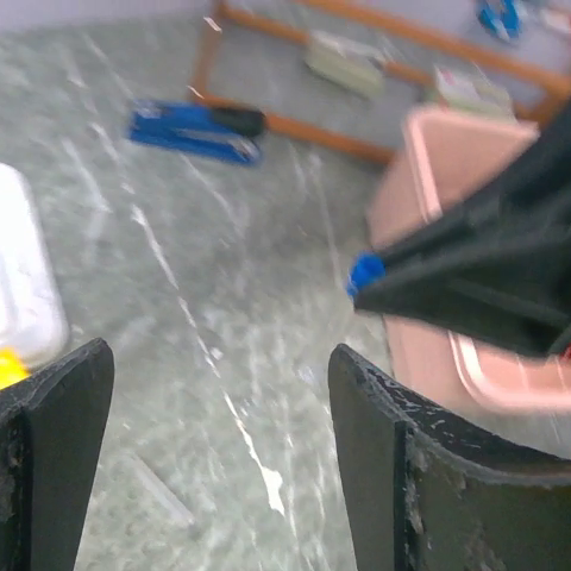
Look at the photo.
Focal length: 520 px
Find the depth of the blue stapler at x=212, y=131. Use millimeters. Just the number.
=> 552
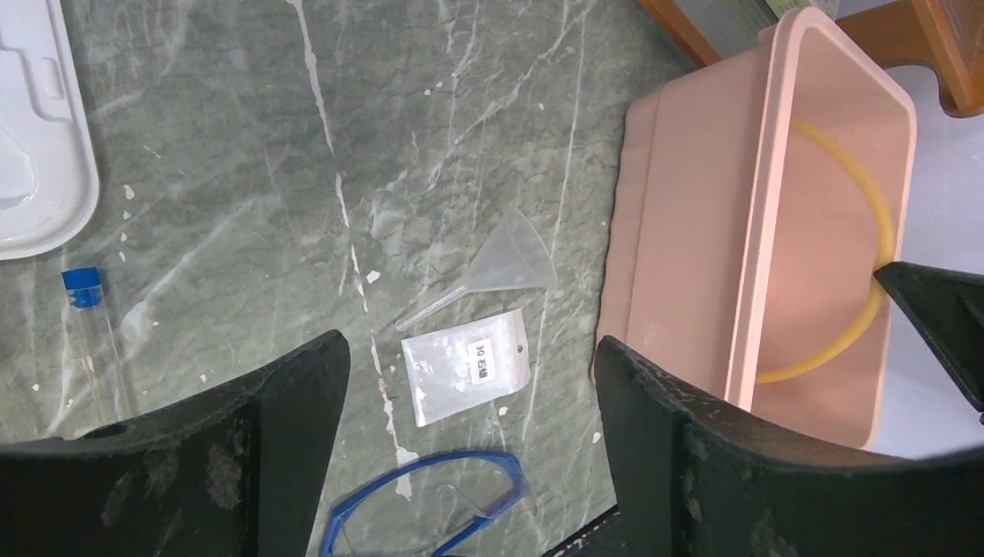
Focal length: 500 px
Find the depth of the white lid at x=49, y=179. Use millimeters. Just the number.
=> 207
